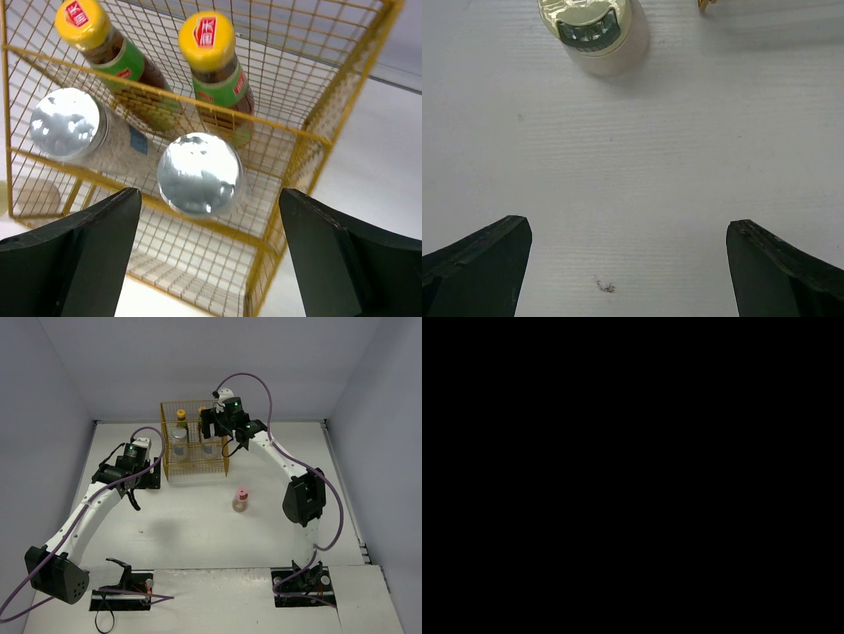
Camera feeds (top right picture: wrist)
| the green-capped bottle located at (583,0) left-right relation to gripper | Left. |
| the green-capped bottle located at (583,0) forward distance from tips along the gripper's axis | 11.5 centimeters. |
